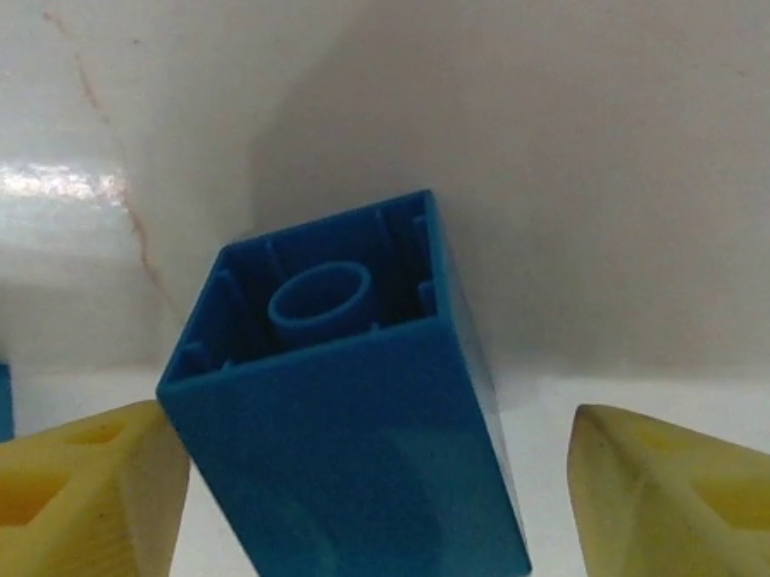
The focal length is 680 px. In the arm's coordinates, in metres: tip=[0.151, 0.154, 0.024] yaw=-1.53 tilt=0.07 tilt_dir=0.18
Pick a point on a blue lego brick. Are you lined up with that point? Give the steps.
Blue lego brick: at (328, 393)
Going straight down, the gripper lands at: (381, 436)
Error right in the image ≈ -0.006 m
Error up in the image ≈ 0.019 m
Image right, in the arm's axes = (cos(yaw), sin(yaw)) = (cos(-1.53), sin(-1.53)) = (0.041, -0.999)
Image up, in the arm's axes = (-sin(yaw), cos(yaw)) = (0.999, 0.041)
Move = error right × image right + error up × image up = -0.006 × (0.041, -0.999) + 0.019 × (0.999, 0.041) = (0.019, 0.007) m
Target = tip + move = (0.151, 0.154) + (0.019, 0.007) = (0.170, 0.161) m
Length of the move = √(0.019² + 0.007²) = 0.02025 m
Lined up (within 0.02 m)? 0.02025 ≥ 0.02, so no
